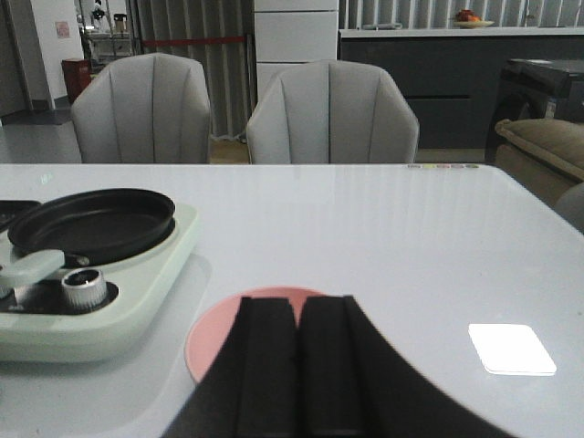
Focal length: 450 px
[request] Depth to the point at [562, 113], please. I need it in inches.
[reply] roughly 65.3 in
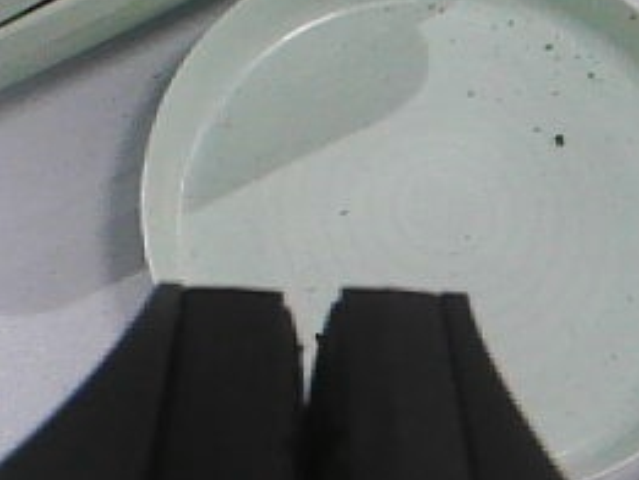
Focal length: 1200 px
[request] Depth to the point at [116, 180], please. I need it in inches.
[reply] roughly 15.0 in
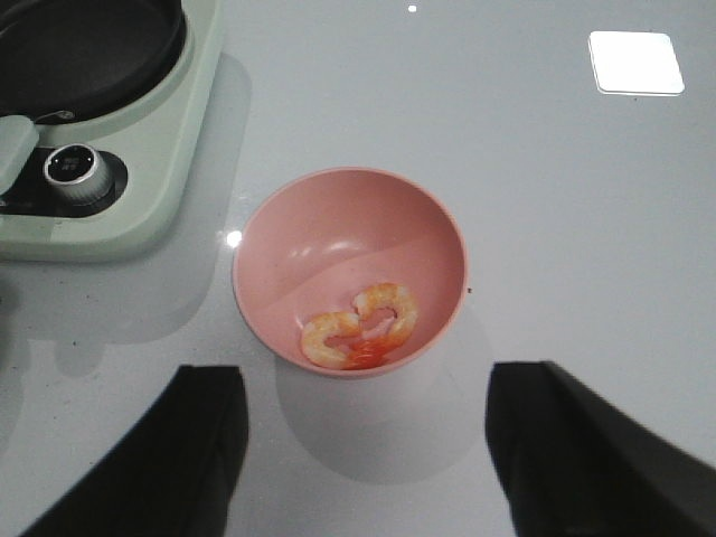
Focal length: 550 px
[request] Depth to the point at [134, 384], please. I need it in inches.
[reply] roughly 13.4 in
